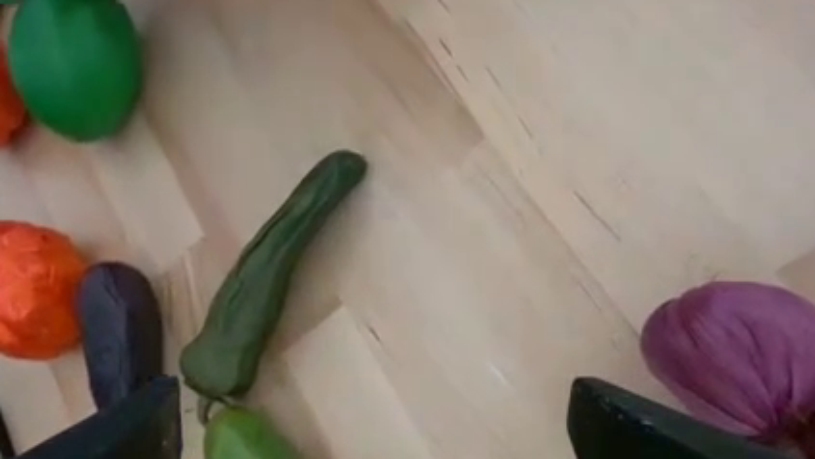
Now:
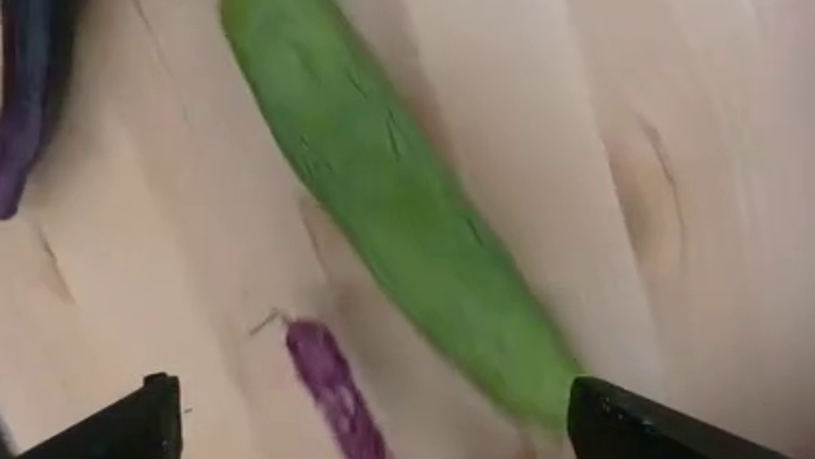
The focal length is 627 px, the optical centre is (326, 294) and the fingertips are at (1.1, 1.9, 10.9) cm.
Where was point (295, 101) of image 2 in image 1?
out of view
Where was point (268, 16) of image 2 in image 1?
[224, 452]
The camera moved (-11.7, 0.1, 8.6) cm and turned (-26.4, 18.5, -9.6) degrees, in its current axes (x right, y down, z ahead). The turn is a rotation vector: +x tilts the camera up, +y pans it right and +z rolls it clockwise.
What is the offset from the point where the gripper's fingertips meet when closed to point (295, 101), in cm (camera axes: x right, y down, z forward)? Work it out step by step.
Match in image 1: out of view, so can't triangulate
Depth by eye ~ 16.2 cm
Right of the camera = (x - centre x) * depth / focal length = (295 - 326) * 16.2 / 627 = -0.8 cm
Down from the camera = (y - centre y) * depth / focal length = (101 - 294) * 16.2 / 627 = -5.0 cm
Offset = (right, down, depth) - fingertips = (-0.8, -5.0, 16.2) - (1.1, 1.9, 10.9) = (-1.9, -6.9, 5.3) cm
Is that point where the fingertips would close? no
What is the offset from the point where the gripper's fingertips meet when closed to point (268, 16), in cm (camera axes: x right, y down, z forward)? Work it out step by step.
Match in image 1: (224, 452)
Lens distortion: small
Corrected for the turn = (224, 452) rotated by (26.4, -18.5, 9.6) degrees = (-9, 117)
Disparity in x = -9 - 268 = -277 px
Pixels from centre = -9 - 326 = -335 px
Depth = (focal length * move right - pixels from centre * move ahead) / disparity = (627 * (-11.7) - (-335) * 8.6) / (-277) = (-7335.9 - (-2881)) / (-277) = -4454.9 / (-277) = 16.1 cm
Right of the camera = (x - centre x) * depth / focal length = (268 - 326) * 16.1 / 627 = -1.5 cm
Down from the camera = (y - centre y) * depth / focal length = (16 - 294) * 16.1 / 627 = -7.1 cm
Offset = (right, down, depth) - fingertips = (-1.5, -7.1, 16.1) - (1.1, 1.9, 10.9) = (-2.6, -9.0, 5.2) cm
Is that point where the fingertips would close? no
